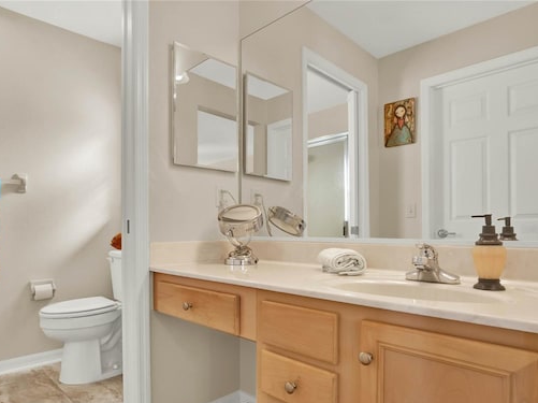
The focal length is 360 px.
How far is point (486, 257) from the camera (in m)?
0.976
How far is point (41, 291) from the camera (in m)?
2.568
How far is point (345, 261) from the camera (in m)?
1.332
